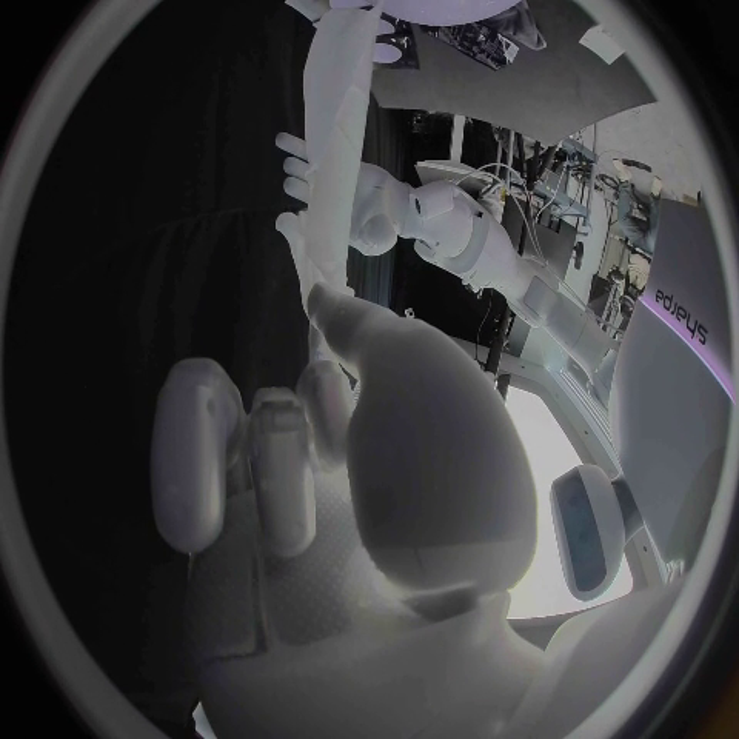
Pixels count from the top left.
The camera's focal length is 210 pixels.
The spot at pixel (225, 187) appears at a camera distance of 41.9 cm.
As far as I can tell, the spot at pixel (260, 260) is 63.0 cm from the camera.
Along the camera's viewing axis, the spot at pixel (199, 342) is 46.5 cm out.
As far as I can tell, the spot at pixel (245, 231) is 53.5 cm from the camera.
